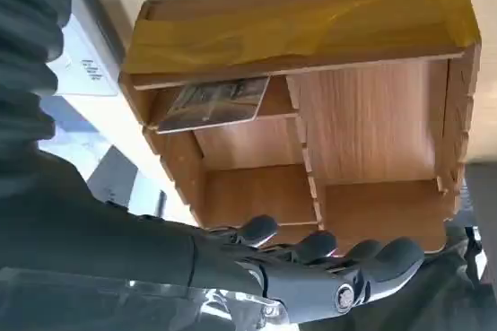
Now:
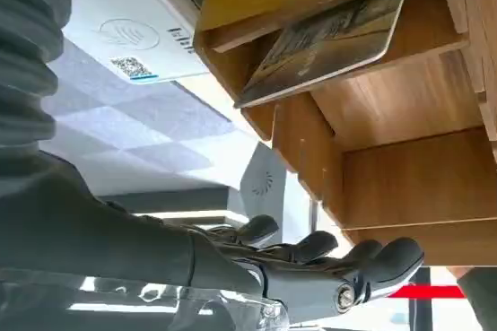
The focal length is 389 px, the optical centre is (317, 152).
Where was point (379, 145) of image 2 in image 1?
[235, 169]
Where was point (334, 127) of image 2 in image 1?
[204, 152]
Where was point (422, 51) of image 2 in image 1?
[272, 115]
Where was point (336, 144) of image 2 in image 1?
[203, 164]
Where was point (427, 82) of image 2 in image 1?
[274, 130]
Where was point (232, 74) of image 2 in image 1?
[141, 106]
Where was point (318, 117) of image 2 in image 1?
[193, 142]
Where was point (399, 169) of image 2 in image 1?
[249, 187]
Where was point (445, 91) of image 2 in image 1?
[285, 138]
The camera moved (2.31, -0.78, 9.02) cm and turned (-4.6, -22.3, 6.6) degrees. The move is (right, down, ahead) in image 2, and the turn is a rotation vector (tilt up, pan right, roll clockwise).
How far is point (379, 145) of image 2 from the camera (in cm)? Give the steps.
Match in image 1: (235, 169)
Lens distortion: small
With the camera's turn undone = (235, 169) rotated by (4.6, 22.3, -6.6) degrees = (389, 138)
Parallax in x = 389 - 379 = 10 px
Pixels from centre = 389 - 317 = 72 px
Depth = (focal length · move right - pixels from centre · move ahead) / parallax = (389 · 2.31 - 72 · 9.02) / 10 = (898.59 - 649.44) / 10 = 249.15 / 10 = 24.9 cm
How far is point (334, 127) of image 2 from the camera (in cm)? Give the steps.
Match in image 1: (204, 152)
Lens distortion: small
With the camera's turn undone = (204, 152) rotated by (4.6, 22.3, -6.6) degrees = (357, 125)
Parallax in x = 357 - 334 = 23 px
Pixels from centre = 357 - 317 = 40 px
Depth = (focal length · move right - pixels from centre · move ahead) / parallax = (389 · 2.31 - 40 · 9.02) / 23 = (898.59 - 360.8) / 23 = 537.79 / 23 = 23.4 cm
